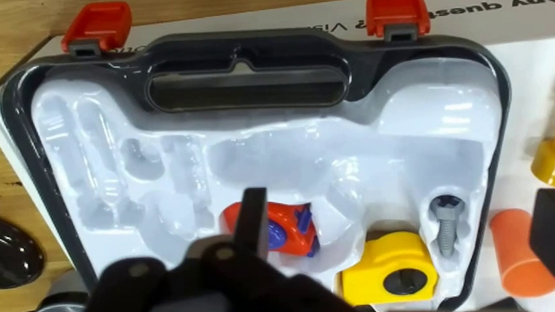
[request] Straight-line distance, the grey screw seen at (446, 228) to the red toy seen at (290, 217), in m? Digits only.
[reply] 0.100
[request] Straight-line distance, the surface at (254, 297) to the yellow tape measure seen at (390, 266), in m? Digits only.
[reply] 0.254
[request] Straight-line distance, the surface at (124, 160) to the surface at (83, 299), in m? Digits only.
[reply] 0.341
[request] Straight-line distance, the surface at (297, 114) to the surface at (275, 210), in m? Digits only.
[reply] 0.071
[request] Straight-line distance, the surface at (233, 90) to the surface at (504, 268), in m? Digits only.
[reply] 0.220
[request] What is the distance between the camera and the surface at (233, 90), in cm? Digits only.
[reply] 27.5
